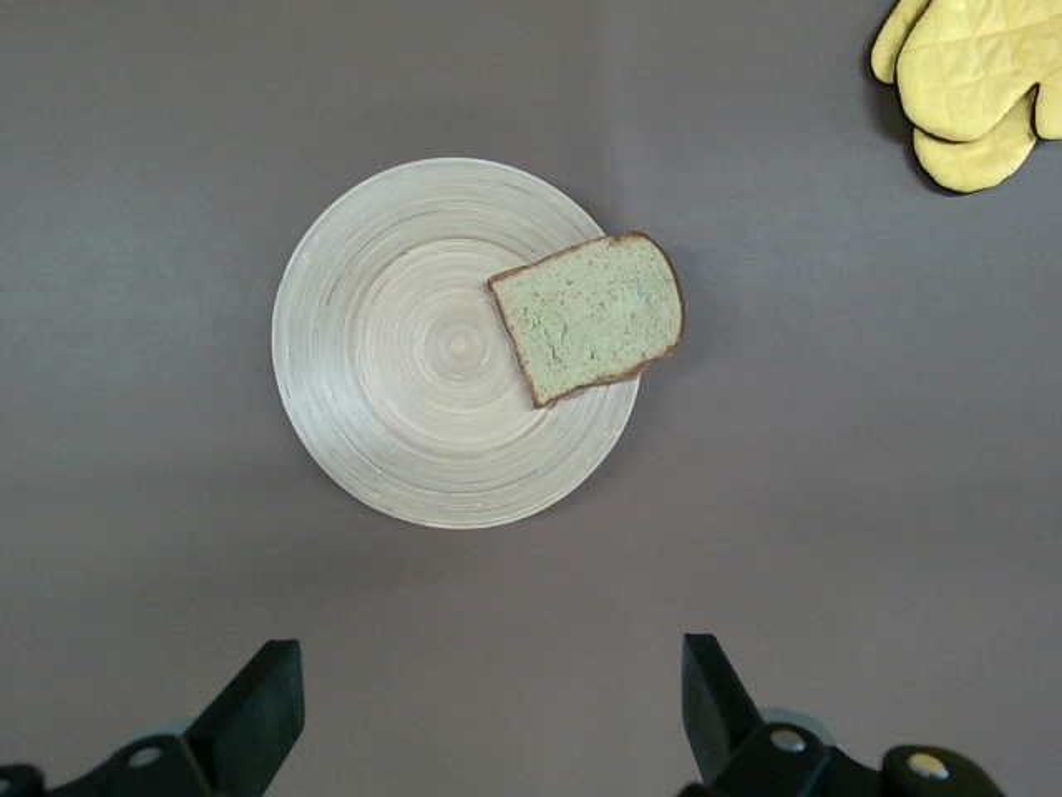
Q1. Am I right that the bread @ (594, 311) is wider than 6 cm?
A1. yes

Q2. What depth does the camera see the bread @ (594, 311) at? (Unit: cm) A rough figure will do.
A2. 51 cm

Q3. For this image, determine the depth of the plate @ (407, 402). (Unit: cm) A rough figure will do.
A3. 56 cm

